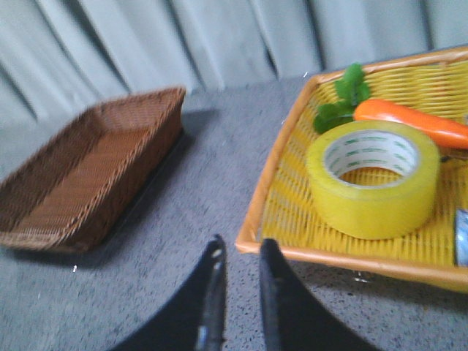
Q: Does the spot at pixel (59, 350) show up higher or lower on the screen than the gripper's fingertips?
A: Lower.
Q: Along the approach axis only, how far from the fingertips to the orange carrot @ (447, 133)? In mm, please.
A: 228 mm.
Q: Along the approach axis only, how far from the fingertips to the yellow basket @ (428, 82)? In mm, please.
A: 313 mm.
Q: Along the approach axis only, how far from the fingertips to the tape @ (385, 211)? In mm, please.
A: 155 mm.
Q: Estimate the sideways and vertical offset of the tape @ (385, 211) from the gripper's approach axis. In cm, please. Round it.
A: 12 cm right and 6 cm down.
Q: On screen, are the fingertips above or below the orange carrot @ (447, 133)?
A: Below.
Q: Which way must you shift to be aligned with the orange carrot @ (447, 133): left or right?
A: Right.
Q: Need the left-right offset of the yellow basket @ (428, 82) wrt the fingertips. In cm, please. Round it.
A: 22 cm right.
